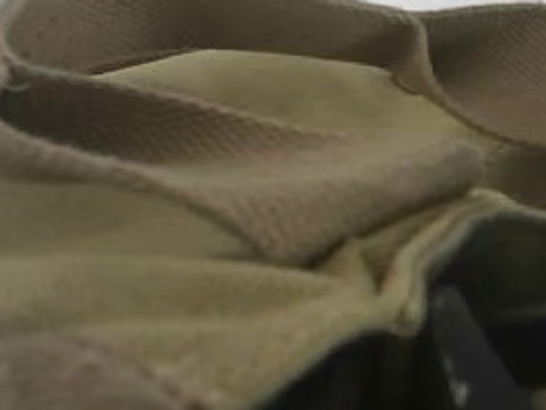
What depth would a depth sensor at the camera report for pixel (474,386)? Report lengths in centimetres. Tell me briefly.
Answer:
Approximately 9.3cm.
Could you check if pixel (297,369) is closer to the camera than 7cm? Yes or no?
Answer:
no
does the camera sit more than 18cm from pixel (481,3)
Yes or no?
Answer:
yes
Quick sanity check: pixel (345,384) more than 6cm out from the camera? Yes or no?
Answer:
yes
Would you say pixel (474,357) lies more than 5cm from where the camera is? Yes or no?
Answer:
yes
